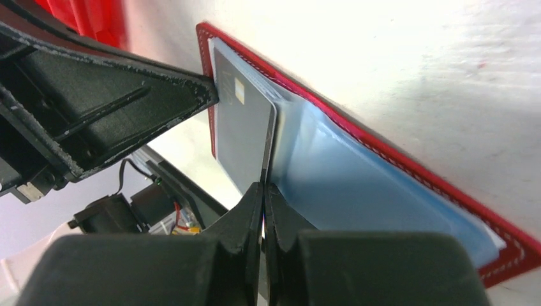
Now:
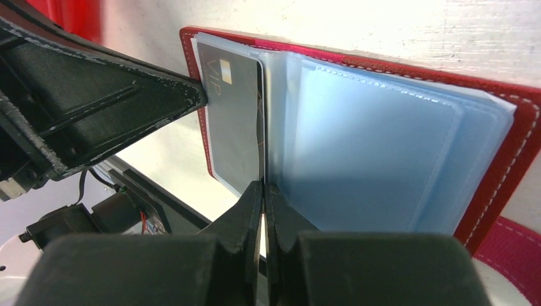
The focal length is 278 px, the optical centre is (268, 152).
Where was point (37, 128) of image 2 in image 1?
[52, 133]
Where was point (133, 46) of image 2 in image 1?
[153, 42]
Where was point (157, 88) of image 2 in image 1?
[168, 87]
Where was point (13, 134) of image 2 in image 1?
[33, 138]
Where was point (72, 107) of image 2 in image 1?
[85, 110]
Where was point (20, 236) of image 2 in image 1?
[69, 223]
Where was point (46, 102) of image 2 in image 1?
[63, 106]
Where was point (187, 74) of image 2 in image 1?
[201, 72]
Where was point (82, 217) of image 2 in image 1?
[122, 207]
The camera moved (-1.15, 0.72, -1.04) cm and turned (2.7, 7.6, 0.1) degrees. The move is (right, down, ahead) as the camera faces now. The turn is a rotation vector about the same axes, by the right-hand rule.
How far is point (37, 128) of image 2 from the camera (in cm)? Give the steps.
In image 1: (52, 133)
Lens distortion: small
Corrected for the turn = (52, 133) rotated by (-2.7, -7.6, -0.1) degrees = (-14, 145)
Disparity in x = -14 − 37 = -51 px
Pixels from centre = -14 − 268 = -282 px
Depth = (focal length × move right − pixels from centre × move ahead) ÷ disparity = (278 × (-1.15) − (-282) × (-1.04)) ÷ (-51) = (-319.7 − 293.28) ÷ (-51) = -612.98 ÷ (-51) = 12.0 cm
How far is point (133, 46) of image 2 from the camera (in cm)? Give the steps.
In image 1: (153, 42)
Lens distortion: small
Corrected for the turn = (153, 42) rotated by (-2.7, -7.6, -0.1) degrees = (109, 50)
Disparity in x = 109 − 133 = -24 px
Pixels from centre = 109 − 268 = -159 px
Depth = (focal length × move right − pixels from centre × move ahead) ÷ disparity = (278 × (-1.15) − (-159) × (-1.04)) ÷ (-24) = (-319.7 − 165.36) ÷ (-24) = -485.06 ÷ (-24) = 20.2 cm
